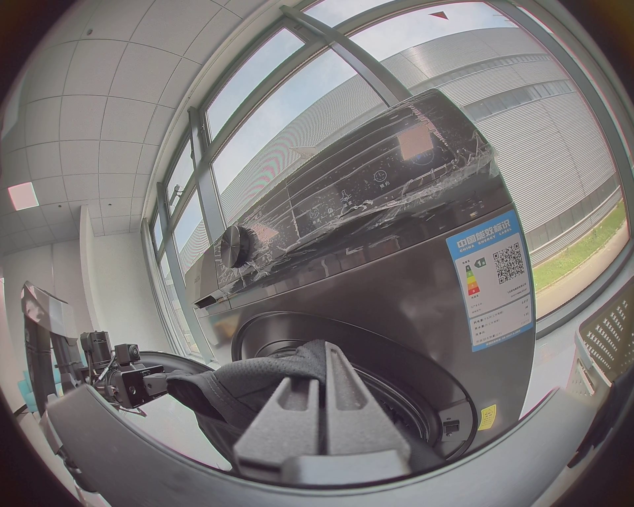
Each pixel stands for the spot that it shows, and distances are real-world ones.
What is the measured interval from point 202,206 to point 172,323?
2.42m

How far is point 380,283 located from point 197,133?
7.131ft

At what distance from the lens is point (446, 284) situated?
118 mm

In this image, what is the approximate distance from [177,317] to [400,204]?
341.1 centimetres

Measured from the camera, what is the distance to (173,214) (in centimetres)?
187.3

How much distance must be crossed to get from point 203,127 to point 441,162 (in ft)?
7.06

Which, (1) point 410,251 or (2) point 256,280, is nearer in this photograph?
(1) point 410,251

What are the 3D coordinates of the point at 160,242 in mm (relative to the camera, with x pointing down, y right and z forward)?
(-183, -2641, 2252)

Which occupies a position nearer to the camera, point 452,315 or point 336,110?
point 452,315

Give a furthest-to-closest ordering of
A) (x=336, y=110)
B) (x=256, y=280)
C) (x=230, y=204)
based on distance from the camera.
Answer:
(x=230, y=204)
(x=336, y=110)
(x=256, y=280)

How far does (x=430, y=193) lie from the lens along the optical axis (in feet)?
0.36

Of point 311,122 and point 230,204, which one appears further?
point 230,204

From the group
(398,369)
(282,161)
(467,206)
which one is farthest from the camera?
(282,161)

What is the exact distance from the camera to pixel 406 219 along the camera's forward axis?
0.13 metres

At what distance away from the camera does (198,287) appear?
1.047 ft

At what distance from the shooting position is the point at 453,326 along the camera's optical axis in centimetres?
11.7

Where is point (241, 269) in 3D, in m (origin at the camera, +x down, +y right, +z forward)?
(0.022, -0.104, 0.222)

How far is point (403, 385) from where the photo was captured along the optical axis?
0.505ft

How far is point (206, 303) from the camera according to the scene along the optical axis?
1.057ft

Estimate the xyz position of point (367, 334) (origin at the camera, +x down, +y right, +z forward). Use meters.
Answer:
(0.084, 0.051, 0.164)

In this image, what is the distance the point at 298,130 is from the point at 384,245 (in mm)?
1102

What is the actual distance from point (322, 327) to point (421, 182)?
7.01 inches

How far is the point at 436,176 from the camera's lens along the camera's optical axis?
10.4 cm
